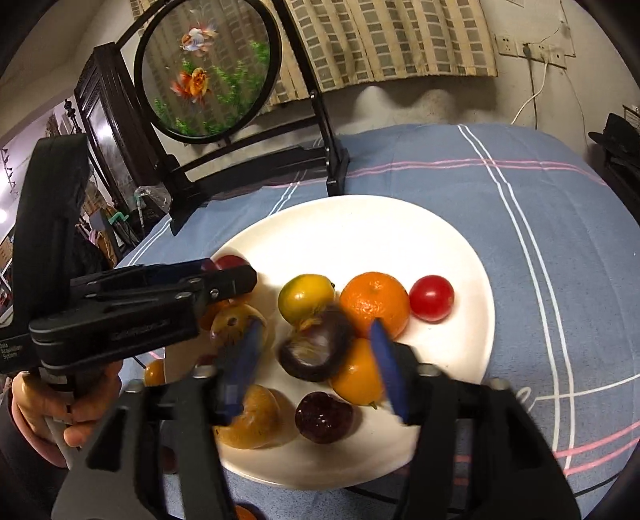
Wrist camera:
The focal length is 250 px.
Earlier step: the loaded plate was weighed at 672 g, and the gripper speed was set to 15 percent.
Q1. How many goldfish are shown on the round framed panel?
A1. Two goldfish

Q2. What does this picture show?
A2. A gripper reaches toward a white plate of assorted fruit on a blue striped tablecloth, with a decorative round screen behind it.

Q3. is the camera less than 60 cm away from the round goldfish screen near (x=208, y=68)
(yes/no)
A3. yes

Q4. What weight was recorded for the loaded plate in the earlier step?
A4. The loaded plate was recorded at 672 g.

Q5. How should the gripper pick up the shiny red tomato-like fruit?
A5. Close the jaws gently around its sides so the skin isn't crushed or split.

Q6. Work out how far the blurred dark purple fruit near (x=316, y=348) is from the camera's viewpoint. Answer in a sentence.
A6. The camera is 10.0 cm from the blurred dark purple fruit near (x=316, y=348).

Q7. Give the 3D distance separating the spot at (x=459, y=148) and the blurred dark purple fruit near (x=316, y=348). Tell me briefly.
A7. Straight line: 35.9 cm.

